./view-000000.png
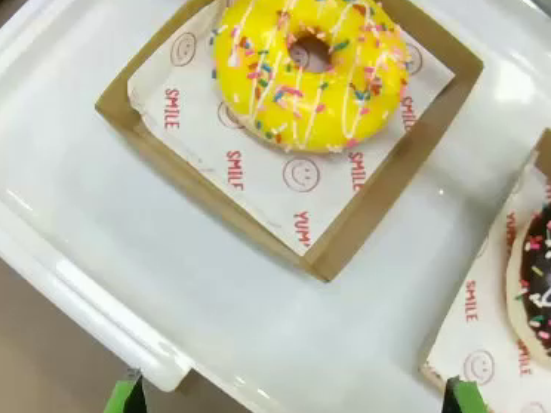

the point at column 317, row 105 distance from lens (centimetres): 23.5
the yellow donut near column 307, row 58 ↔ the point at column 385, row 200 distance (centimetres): 8.1
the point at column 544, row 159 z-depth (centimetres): 26.6
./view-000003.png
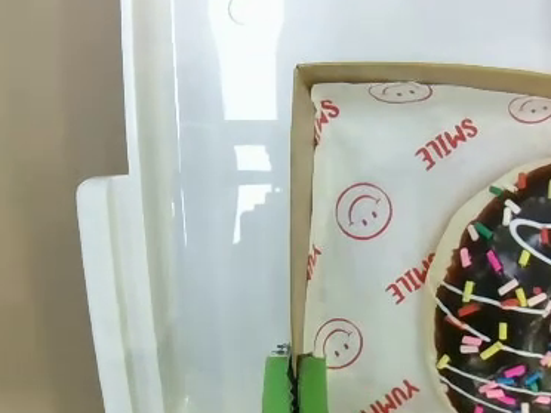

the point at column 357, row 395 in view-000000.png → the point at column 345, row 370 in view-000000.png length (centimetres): 1.4
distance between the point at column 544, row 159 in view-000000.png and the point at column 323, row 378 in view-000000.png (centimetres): 16.4
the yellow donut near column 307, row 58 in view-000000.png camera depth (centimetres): 25.9
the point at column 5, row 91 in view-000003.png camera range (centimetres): 16.9
